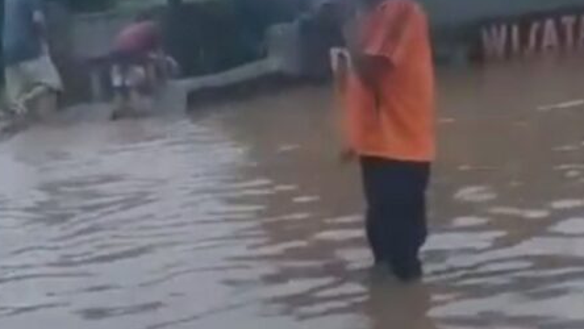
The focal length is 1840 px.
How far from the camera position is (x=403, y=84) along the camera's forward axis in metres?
7.82

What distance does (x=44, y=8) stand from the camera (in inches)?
779

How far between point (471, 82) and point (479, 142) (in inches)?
220

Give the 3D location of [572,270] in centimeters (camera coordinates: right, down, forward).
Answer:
(122, 46, 807)

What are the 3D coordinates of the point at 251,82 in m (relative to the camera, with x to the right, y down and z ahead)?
(-0.43, -0.88, 19.61)

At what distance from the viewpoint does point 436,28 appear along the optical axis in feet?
71.7

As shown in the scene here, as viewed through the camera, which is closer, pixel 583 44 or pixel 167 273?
pixel 167 273

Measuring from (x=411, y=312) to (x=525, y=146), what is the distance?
505cm

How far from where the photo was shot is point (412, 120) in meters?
7.83

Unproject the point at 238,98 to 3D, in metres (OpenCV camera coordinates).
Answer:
(-0.55, -0.69, 19.11)

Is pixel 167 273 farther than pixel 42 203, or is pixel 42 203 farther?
pixel 42 203

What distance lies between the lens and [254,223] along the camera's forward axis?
10260 millimetres

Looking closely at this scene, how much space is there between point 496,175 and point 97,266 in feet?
9.60

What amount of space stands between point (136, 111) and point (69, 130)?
61.2 inches

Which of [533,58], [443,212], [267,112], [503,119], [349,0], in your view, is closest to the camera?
[349,0]

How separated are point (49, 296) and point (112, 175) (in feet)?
14.5

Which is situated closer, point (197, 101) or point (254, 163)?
point (254, 163)

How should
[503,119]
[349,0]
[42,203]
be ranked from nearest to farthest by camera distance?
[349,0]
[42,203]
[503,119]

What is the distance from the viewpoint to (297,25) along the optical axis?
20.5 m

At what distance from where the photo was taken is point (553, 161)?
11.6m

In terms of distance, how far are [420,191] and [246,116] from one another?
9.34 metres

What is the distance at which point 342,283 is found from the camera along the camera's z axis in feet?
27.0

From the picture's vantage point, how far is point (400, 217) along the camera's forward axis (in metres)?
7.94
